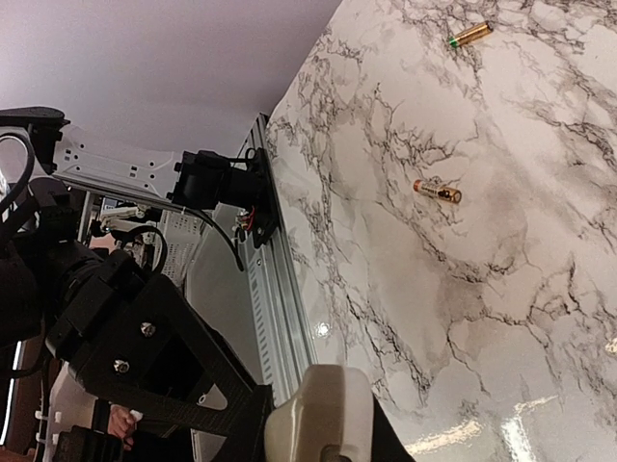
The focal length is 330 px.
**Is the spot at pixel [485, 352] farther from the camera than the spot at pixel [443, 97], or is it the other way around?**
The spot at pixel [443, 97].

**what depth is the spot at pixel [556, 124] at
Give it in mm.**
About 161mm.

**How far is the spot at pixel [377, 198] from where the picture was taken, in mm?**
About 304mm.

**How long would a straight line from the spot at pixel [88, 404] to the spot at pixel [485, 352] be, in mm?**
About 236mm.

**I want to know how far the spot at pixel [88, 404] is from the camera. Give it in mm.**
About 136mm.

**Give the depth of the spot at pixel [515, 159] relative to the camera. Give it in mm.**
About 187mm.

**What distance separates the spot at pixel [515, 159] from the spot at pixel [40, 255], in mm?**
About 336mm.

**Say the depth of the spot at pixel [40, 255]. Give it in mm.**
About 186mm.

